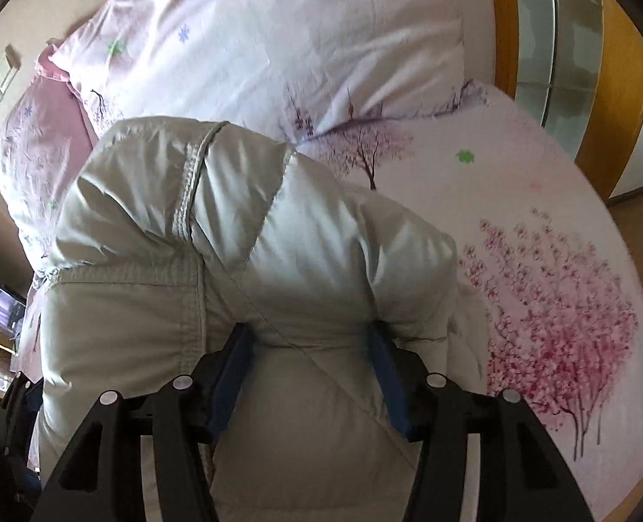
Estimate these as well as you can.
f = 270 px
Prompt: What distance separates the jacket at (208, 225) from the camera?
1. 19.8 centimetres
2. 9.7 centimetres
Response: 2

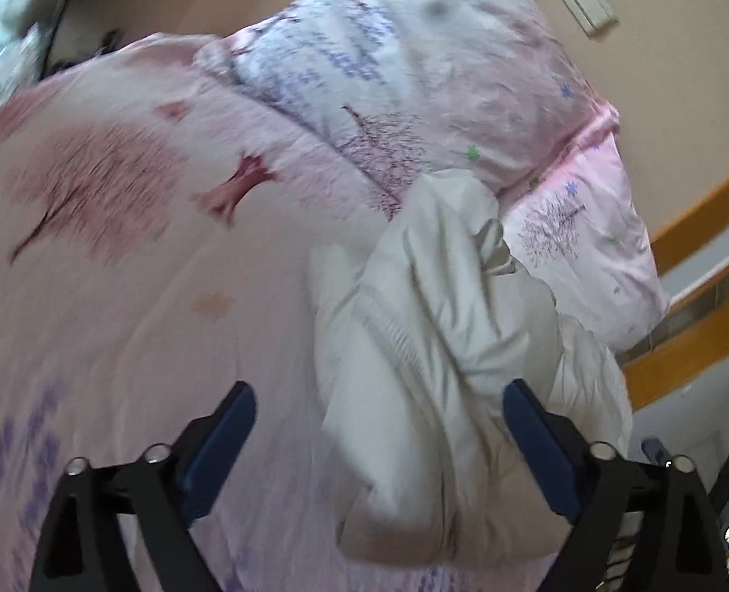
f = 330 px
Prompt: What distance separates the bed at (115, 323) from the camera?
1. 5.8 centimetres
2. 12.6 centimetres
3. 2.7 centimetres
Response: 2

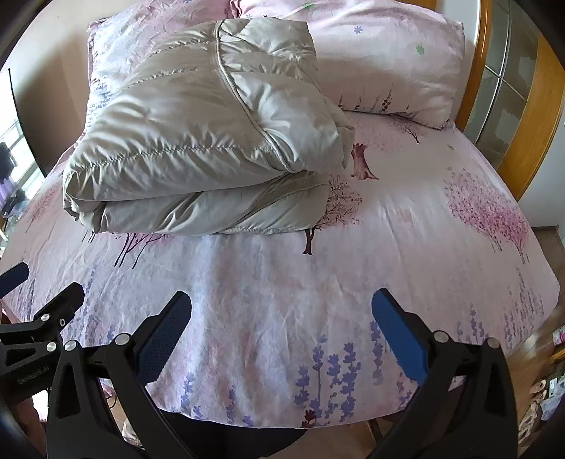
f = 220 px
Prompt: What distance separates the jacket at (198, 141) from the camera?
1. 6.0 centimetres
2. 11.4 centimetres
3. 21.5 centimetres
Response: 2

